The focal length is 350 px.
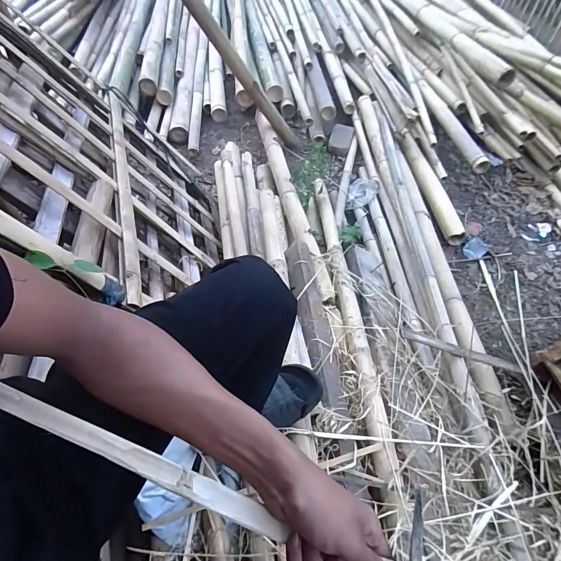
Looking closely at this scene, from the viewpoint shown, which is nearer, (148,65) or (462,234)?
(462,234)

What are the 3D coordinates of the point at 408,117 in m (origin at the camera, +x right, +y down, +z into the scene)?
(0.571, -0.726, 1.579)

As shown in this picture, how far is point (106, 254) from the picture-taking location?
28.85 inches

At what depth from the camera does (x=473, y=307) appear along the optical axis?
1.276 meters

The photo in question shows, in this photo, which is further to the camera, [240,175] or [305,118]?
[305,118]

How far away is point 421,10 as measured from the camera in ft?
7.222

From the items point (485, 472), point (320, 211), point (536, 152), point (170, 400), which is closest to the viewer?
point (170, 400)

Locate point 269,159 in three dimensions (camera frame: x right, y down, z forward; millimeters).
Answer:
(-46, -534, 1560)

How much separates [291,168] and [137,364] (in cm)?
147.4

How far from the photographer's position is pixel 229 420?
310 mm

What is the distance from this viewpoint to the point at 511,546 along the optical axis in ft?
2.087

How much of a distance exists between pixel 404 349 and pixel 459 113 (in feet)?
4.494

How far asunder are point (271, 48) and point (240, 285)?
2170 millimetres

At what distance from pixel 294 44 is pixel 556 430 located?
2.218 m

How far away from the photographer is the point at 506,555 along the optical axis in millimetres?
628

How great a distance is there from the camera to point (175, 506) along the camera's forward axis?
634 mm

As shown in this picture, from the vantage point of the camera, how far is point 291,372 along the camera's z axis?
2.407 feet

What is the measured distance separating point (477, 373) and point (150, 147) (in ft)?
4.109

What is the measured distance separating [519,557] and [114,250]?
95.2 centimetres

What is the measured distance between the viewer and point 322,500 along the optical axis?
0.283 m

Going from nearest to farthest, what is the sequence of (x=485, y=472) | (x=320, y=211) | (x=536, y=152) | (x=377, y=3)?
(x=485, y=472), (x=320, y=211), (x=536, y=152), (x=377, y=3)

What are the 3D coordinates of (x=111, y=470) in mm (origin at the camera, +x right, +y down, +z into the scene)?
(-177, 198, 370)
